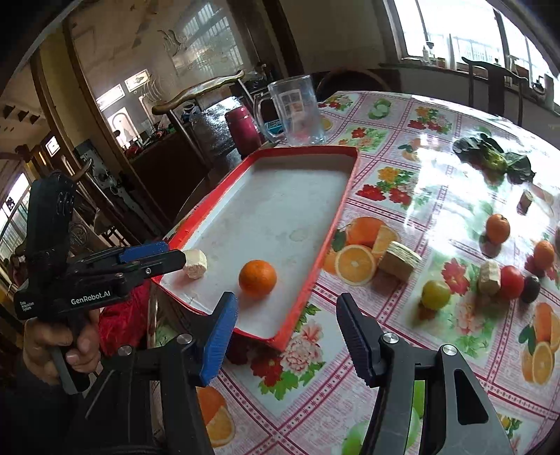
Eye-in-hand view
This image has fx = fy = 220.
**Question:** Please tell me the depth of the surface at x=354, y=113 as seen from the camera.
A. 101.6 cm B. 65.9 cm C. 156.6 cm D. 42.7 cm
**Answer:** D

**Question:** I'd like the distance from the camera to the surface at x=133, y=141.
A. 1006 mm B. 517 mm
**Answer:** A

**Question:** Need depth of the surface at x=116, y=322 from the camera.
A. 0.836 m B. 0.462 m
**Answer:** B

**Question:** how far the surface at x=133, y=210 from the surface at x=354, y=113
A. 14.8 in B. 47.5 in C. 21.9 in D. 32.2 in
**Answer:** B

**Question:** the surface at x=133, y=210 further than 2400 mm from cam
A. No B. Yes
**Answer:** A

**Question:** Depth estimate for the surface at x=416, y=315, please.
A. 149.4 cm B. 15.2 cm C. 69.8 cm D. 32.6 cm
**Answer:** B

